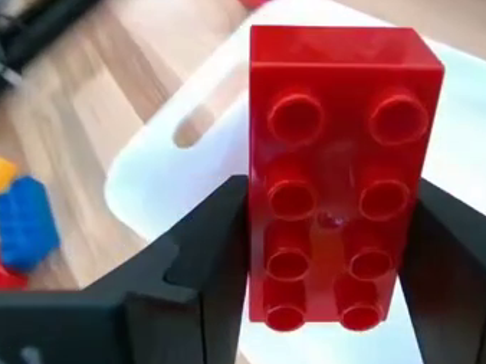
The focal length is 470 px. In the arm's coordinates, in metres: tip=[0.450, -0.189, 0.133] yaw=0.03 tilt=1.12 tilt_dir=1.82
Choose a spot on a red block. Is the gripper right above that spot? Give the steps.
Red block: at (342, 141)
Where the gripper would land: (422, 342)
Offset right in the image ≈ 0.015 m (as if seen from straight overhead; perspective puts the point's pixel left of the landing spot)
Offset up in the image ≈ -0.008 m (as if seen from straight overhead; perspective puts the point's pixel above the landing spot)
Image right, in the arm's axes = (cos(yaw), sin(yaw)) = (cos(0.03), sin(0.03)) = (1.000, 0.030)
Image up, in the arm's axes = (-sin(yaw), cos(yaw)) = (-0.030, 1.000)
Move = offset right × image right + offset up × image up = 0.015 × (1.000, 0.030) + (-0.008) × (-0.030, 1.000) = (0.015, -0.008) m
Goal = tip + move = (0.450, -0.189) + (0.015, -0.008) = (0.465, -0.197) m
Length of the move = √(0.015² + (-0.008)²) = 0.017 m
Lined up (within 0.02 m)? 0.017 < 0.02, so yes
